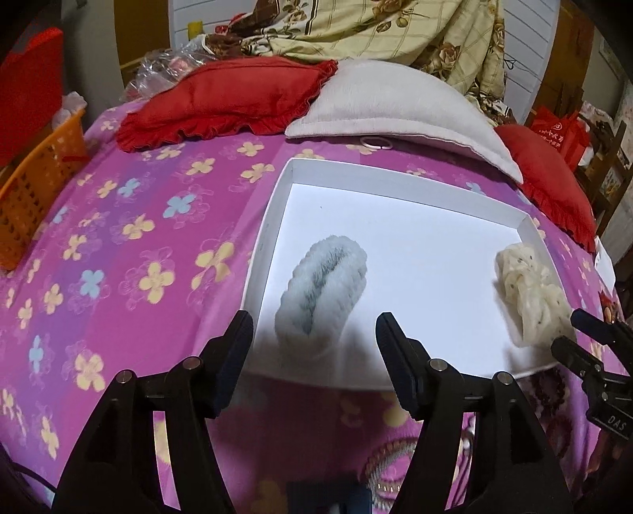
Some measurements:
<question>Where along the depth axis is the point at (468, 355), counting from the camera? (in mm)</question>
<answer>about 164 mm</answer>
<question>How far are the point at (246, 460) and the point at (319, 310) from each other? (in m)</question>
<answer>about 0.115 m</answer>
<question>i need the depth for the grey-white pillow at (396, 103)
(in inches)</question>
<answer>about 11.5 in</answer>
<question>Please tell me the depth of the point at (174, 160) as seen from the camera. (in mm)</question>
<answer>about 289 mm</answer>
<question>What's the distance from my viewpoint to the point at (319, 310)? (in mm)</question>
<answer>about 135 mm</answer>
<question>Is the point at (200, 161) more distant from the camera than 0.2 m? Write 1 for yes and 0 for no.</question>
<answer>1</answer>
